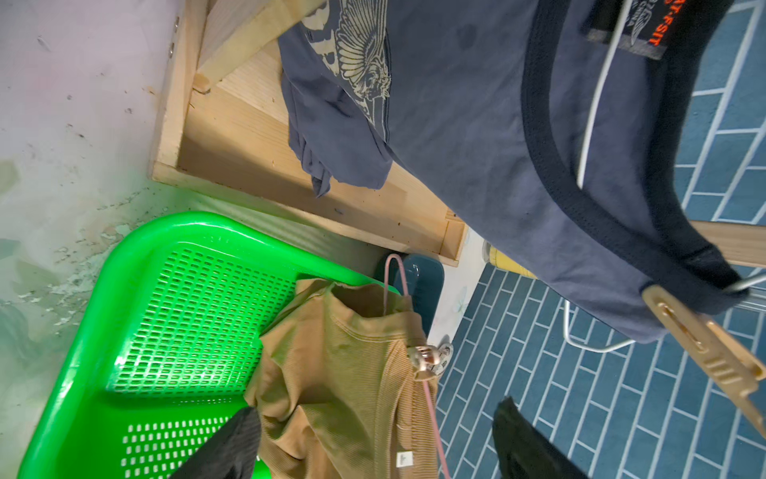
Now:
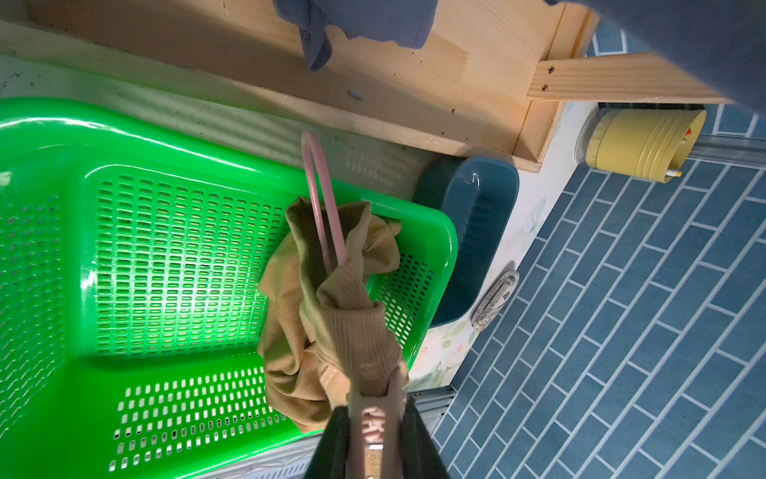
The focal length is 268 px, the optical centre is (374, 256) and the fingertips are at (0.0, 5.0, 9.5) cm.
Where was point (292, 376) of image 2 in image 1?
[281, 423]
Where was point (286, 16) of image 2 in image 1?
[308, 171]
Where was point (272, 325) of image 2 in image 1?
[267, 373]
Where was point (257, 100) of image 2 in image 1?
[289, 214]
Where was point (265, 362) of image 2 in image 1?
[258, 407]
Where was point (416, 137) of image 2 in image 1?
[376, 239]
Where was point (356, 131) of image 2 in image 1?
[341, 234]
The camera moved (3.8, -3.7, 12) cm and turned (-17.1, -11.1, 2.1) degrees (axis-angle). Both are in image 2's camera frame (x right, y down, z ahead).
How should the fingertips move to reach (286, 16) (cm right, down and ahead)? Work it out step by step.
Same point in image 1: (308, 171)
Lens distortion: small
Corrected for the turn = (308, 171) rotated by (17.1, 11.1, -2.1) degrees = (351, 77)
Parallax in x = 351 - 286 = 65 px
Pixels from centre = 351 - 374 = -23 px
Depth = (focal length * move right - pixels from centre * move ahead) / parallax = (268 * 3.8 - (-23) * 12) / 65 = (1018.4 - (-276)) / 65 = 1294.4 / 65 = 19.9 cm
Right of the camera: about -6.6 cm
Down from the camera: about -16.7 cm
Offset = (right, down, depth) - fingertips = (-6.6, -16.7, 19.9) - (0.0, 5.0, 9.5) = (-6.6, -21.7, 10.4) cm
Would the fingertips close on that exact spot? no
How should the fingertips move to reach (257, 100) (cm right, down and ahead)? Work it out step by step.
Same point in image 1: (289, 214)
Lens distortion: small
Corrected for the turn = (289, 214) rotated by (17.1, 11.1, -2.1) degrees = (336, 132)
Parallax in x = 336 - 257 = 79 px
Pixels from centre = 336 - 374 = -38 px
Depth = (focal length * move right - pixels from centre * move ahead) / parallax = (268 * 3.8 - (-38) * 12) / 79 = (1018.4 - (-456)) / 79 = 1474.4 / 79 = 18.7 cm
Right of the camera: about -8.2 cm
Down from the camera: about -10.2 cm
Offset = (right, down, depth) - fingertips = (-8.2, -10.2, 18.7) - (0.0, 5.0, 9.5) = (-8.2, -15.2, 9.2) cm
Would the fingertips close on that exact spot? no
